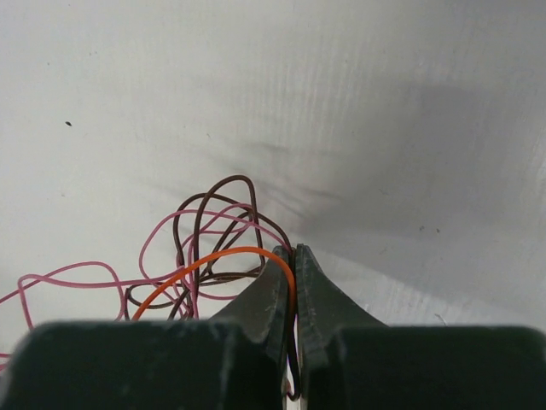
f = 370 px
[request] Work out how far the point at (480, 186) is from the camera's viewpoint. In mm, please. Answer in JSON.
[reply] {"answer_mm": 118}
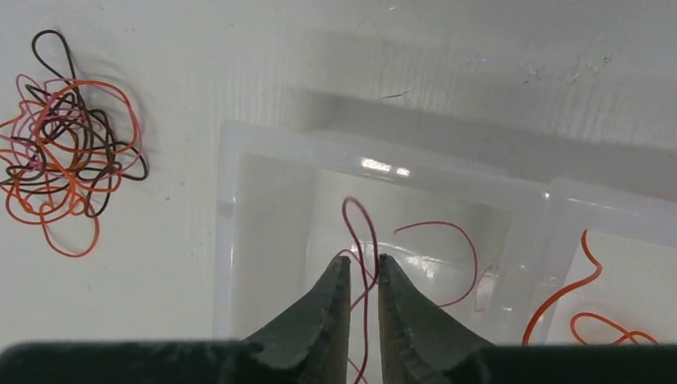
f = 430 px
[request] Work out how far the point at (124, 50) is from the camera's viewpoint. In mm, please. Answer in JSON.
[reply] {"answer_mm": 266}
